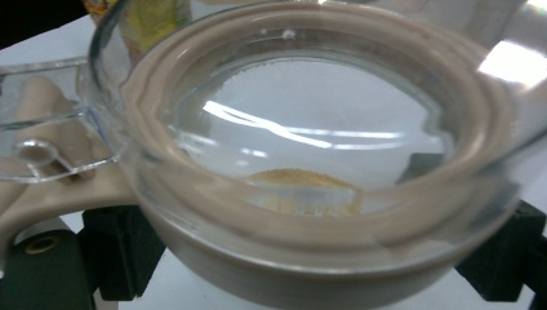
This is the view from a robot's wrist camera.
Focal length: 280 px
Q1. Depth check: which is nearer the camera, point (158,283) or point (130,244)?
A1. point (130,244)

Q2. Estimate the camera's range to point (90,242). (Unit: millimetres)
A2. 64 mm

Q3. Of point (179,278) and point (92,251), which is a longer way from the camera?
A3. point (179,278)

